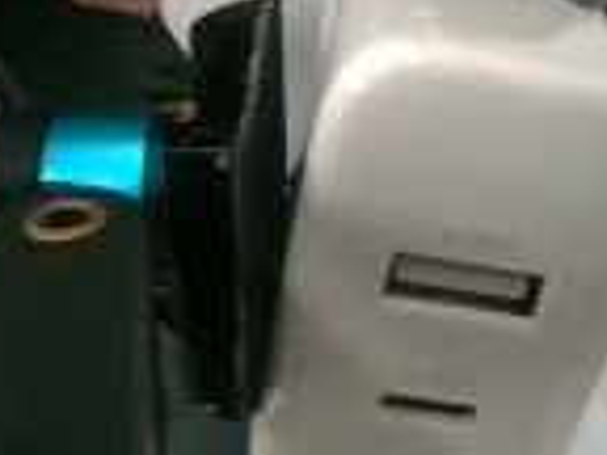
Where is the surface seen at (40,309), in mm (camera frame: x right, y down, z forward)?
(-18, 5, 66)

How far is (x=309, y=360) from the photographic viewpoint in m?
0.09

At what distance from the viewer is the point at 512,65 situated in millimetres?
79

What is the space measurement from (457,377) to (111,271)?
1.37 inches

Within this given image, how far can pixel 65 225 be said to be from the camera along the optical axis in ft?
0.25

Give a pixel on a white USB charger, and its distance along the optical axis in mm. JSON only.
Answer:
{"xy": [478, 136], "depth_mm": 80}

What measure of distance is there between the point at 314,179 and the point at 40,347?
3.1cm

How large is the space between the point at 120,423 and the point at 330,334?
0.04 metres

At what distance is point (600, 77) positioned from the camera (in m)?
0.08

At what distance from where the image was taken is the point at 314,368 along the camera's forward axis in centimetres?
9.1

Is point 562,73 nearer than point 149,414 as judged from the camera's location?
No

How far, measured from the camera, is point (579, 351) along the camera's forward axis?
0.08 metres

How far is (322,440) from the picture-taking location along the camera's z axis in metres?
0.09

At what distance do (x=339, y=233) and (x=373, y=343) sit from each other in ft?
0.04

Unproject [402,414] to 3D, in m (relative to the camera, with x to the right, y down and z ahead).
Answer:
(0.010, 0.018, 0.089)

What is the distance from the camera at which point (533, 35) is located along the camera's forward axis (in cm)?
8.5
